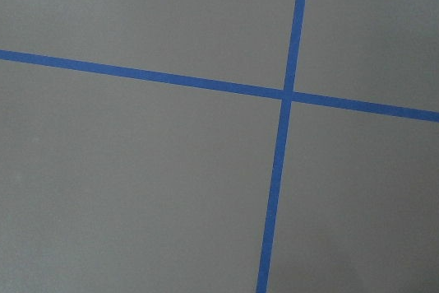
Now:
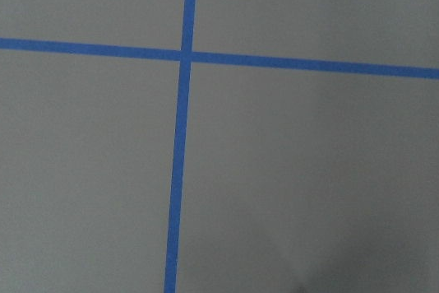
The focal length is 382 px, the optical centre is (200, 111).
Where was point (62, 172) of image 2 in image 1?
[182, 216]
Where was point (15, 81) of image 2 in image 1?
[150, 139]
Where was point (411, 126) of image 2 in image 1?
out of view
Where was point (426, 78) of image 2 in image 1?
out of view
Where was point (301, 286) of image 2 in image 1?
out of view
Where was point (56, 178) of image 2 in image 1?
[177, 220]
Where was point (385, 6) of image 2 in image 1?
out of view
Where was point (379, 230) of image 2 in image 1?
out of view
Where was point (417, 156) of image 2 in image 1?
out of view
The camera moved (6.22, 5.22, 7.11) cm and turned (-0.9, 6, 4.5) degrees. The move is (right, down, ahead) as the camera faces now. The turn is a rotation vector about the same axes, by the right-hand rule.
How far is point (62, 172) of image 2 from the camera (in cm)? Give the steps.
Match in image 1: (182, 216)
Lens distortion: small
Without the rotation = (182, 216) rotated by (0.9, -6, -4.5) degrees = (150, 213)
Parallax in x = 150 - 62 = 88 px
Pixels from centre = 150 - 200 = -50 px
Depth = (focal length * move right - pixels from centre * move ahead) / parallax = (382 * 6.22 - (-50) * 7.11) / 88 = (2376.04 - (-355.5)) / 88 = 2731.54 / 88 = 31.0 cm
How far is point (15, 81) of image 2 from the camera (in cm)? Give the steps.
Match in image 1: (150, 139)
Lens distortion: small
Without the rotation = (150, 139) rotated by (0.9, -6, -4.5) degrees = (111, 139)
Parallax in x = 111 - 15 = 96 px
Pixels from centre = 111 - 200 = -89 px
Depth = (focal length * move right - pixels from centre * move ahead) / parallax = (382 * 6.22 - (-89) * 7.11) / 96 = (2376.04 - (-632.79)) / 96 = 3008.83 / 96 = 31.3 cm
